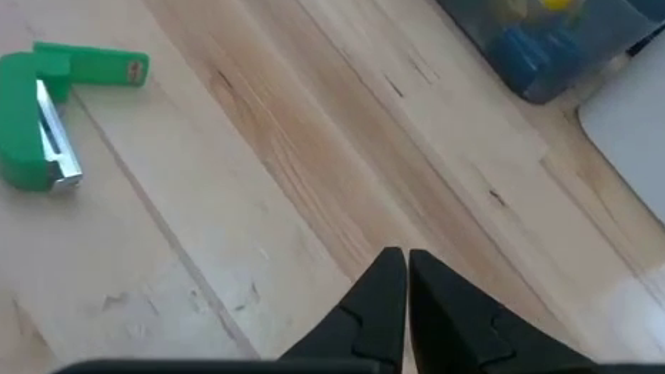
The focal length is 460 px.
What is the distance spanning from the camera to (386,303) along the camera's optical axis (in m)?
0.076

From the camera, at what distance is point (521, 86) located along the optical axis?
28.6cm

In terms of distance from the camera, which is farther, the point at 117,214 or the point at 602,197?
the point at 602,197

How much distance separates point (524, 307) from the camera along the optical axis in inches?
8.07

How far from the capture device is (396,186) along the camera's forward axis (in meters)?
0.208

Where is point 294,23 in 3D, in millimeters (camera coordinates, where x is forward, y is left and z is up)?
(233, 18, 81)

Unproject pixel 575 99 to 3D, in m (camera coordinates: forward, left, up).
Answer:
(0.324, -0.176, 0.063)

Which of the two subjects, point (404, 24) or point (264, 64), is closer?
point (264, 64)

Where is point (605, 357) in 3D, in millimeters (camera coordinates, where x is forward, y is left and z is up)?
(211, -129, -81)

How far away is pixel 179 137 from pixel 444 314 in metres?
0.131

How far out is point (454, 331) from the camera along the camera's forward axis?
0.067 m

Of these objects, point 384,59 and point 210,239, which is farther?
point 384,59

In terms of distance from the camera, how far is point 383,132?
222mm

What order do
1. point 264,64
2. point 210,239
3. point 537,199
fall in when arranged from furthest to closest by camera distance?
point 537,199 → point 264,64 → point 210,239

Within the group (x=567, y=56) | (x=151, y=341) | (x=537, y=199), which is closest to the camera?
(x=151, y=341)

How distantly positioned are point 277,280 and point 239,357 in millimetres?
28

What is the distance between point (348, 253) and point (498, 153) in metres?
0.122

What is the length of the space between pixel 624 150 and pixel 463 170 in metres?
0.134

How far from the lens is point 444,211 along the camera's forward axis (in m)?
0.213

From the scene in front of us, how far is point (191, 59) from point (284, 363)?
17.9 centimetres

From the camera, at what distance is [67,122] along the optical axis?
15.9 centimetres

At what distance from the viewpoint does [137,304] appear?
141mm

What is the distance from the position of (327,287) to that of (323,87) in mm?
97
